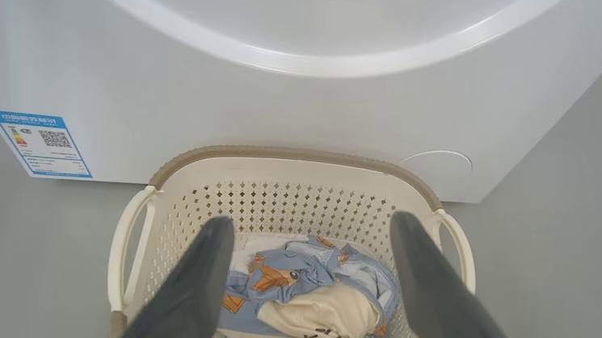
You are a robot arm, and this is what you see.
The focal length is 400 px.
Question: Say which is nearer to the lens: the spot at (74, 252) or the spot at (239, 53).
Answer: spot at (239, 53)

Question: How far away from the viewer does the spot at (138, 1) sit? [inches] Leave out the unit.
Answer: 11.7

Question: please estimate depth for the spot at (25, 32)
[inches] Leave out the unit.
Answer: 12.1

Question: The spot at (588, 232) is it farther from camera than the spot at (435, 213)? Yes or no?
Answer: Yes

